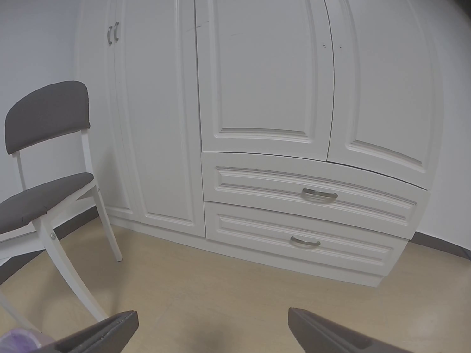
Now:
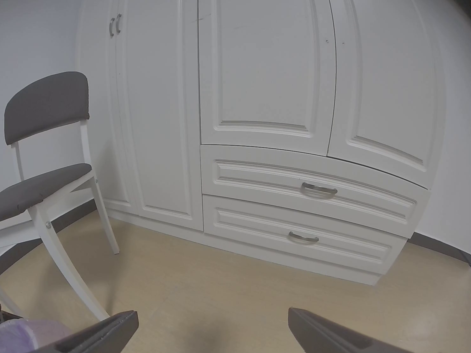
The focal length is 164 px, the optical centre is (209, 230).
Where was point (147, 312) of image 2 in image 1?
[151, 319]
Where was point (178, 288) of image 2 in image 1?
[182, 295]
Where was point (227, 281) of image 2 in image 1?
[230, 287]
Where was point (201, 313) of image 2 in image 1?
[205, 319]
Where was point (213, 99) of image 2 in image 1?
[213, 107]
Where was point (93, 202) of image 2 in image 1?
[95, 209]
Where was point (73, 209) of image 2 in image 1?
[75, 216]
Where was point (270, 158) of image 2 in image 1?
[271, 165]
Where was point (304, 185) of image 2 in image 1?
[304, 190]
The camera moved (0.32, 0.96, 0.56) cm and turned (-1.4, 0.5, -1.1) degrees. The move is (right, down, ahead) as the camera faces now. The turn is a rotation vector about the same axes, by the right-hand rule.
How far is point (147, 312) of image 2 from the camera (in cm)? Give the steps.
In image 1: (151, 319)
Lens distortion: too large to triangulate
Depth by eye ≈ 48.4 cm
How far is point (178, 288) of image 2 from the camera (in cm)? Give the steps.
In image 1: (182, 295)
Lens distortion: small
Without the rotation = (182, 295) rotated by (1.4, -0.5, 1.1) degrees = (180, 290)
Shift in x = 180 − 178 = 2 px, too small to triangulate
Depth by eye ≈ 57.1 cm
